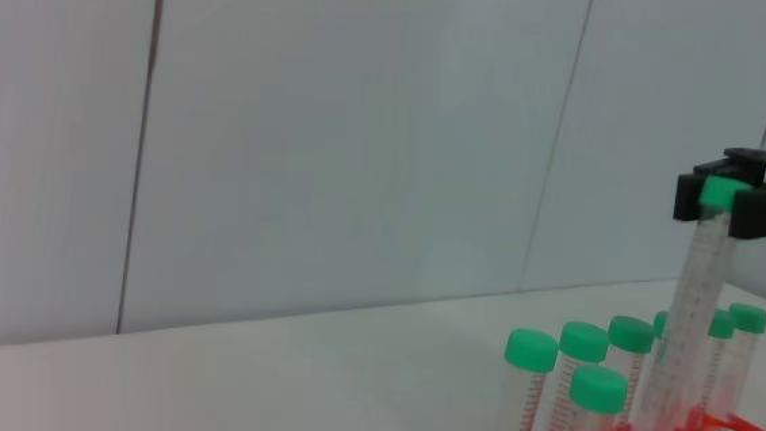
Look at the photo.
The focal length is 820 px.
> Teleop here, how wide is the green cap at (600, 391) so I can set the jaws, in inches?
Approximately 0.8 inches.
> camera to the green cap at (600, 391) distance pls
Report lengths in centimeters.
Approximately 30.4 centimeters.
